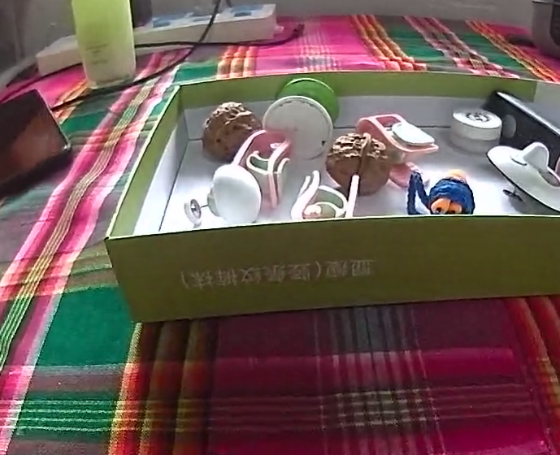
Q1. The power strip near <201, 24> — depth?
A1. 47.0 centimetres

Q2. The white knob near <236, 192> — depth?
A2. 19.4 centimetres

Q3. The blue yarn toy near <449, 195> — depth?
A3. 18.7 centimetres

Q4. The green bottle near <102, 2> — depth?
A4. 36.9 centimetres

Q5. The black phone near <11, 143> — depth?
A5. 30.4 centimetres

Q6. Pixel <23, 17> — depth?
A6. 61.1 centimetres

